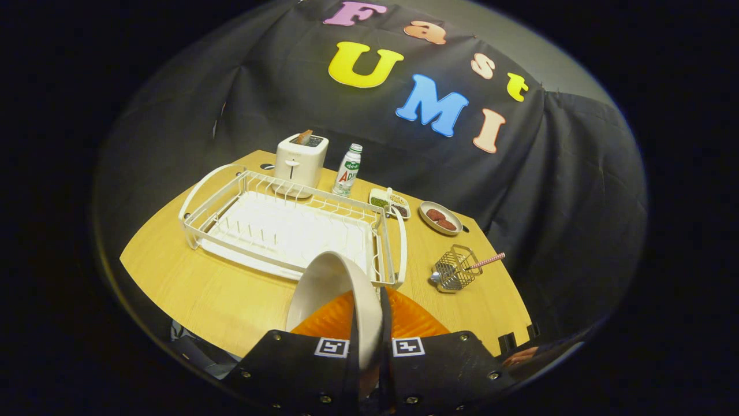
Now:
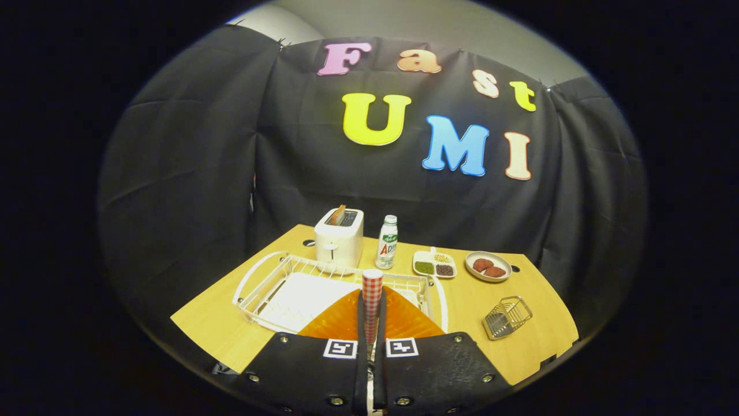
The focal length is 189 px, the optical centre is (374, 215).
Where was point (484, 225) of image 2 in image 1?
[440, 182]
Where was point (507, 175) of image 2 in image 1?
[474, 143]
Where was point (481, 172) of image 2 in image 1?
[450, 133]
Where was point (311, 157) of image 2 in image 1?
[288, 88]
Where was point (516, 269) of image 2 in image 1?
[466, 229]
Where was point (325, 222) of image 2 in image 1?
[290, 141]
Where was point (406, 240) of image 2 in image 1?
[364, 177]
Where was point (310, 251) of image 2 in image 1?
[268, 172]
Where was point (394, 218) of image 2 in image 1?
[359, 147]
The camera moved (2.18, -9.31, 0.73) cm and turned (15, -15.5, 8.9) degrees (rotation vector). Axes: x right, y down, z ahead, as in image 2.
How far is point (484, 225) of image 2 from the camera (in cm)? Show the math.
Same point in image 1: (440, 182)
Lens distortion: too large to triangulate
Estimated depth ≈ 85.6 cm
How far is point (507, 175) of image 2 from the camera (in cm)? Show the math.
Same point in image 1: (474, 143)
Lens distortion: too large to triangulate
Estimated depth ≈ 78.2 cm
